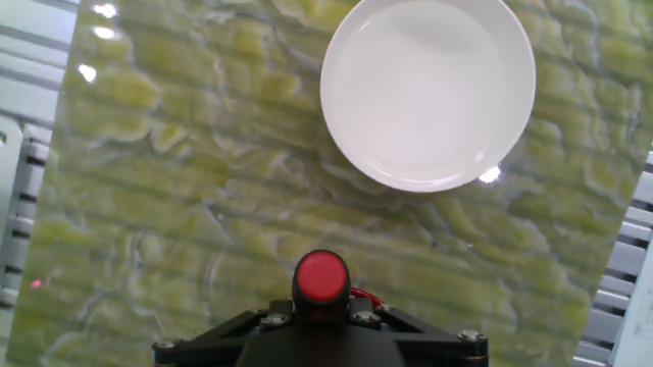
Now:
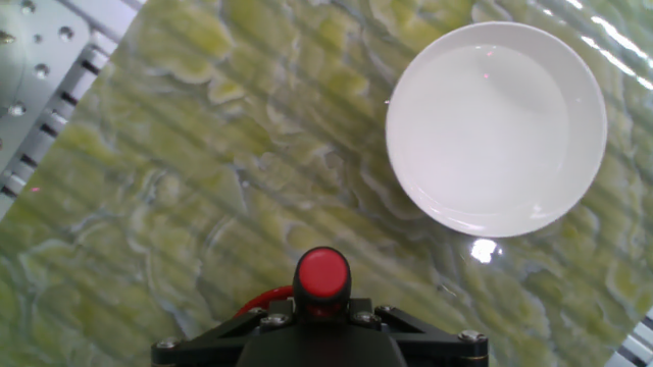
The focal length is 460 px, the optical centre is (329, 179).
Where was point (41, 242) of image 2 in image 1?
[54, 340]
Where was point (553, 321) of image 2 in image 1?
[549, 235]
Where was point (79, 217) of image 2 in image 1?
[80, 304]
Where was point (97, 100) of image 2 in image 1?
[54, 190]
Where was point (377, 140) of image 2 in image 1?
[325, 131]
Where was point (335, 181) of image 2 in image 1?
[302, 183]
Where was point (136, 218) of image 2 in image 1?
[132, 286]
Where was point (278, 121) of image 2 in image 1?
[228, 147]
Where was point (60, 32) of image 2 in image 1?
out of view
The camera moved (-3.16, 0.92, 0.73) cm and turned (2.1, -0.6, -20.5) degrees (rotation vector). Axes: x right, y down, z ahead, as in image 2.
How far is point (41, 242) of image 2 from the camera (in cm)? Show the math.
Same point in image 1: (54, 340)
Lens distortion: small
Corrected for the turn = (54, 340) rotated by (-2.1, 0.6, 20.5) degrees = (16, 251)
Shift in x = 16 − 41 = -25 px
Pixels from centre = 16 − 329 = -313 px
Depth = (focal length × move right − pixels from centre × move ahead) ÷ shift = (460 × (-3.16) − (-313) × 0.73) ÷ (-25) = (-1453.6 − (-228.49)) ÷ (-25) = -1225.11 ÷ (-25) = 49.0 cm
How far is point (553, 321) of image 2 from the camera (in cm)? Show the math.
Same point in image 1: (549, 235)
Lens distortion: small
Corrected for the turn = (549, 235) rotated by (-2.1, 0.6, 20.5) degrees = (520, 328)
Shift in x = 520 − 553 = -33 px
Pixels from centre = 520 − 329 = 191 px
Depth = (focal length × move right − pixels from centre × move ahead) ÷ shift = (460 × (-3.16) − 191 × 0.73) ÷ (-33) = (-1453.6 − 139.43) ÷ (-33) = -1593.03 ÷ (-33) = 48.3 cm
